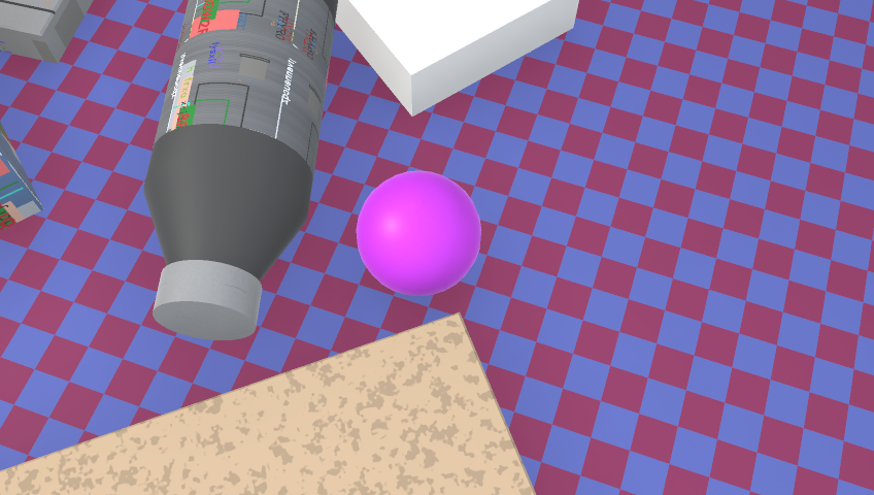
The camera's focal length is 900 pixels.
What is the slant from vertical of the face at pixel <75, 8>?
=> 0 deg
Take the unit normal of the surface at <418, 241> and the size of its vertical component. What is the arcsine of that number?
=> 54 deg
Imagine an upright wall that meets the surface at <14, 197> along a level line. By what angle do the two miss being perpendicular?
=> 90 deg
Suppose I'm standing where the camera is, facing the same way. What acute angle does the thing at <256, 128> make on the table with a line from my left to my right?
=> 87 deg
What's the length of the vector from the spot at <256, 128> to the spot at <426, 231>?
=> 6.0cm
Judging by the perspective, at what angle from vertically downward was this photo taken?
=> 27 deg
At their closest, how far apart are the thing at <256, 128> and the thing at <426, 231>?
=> 1.6cm
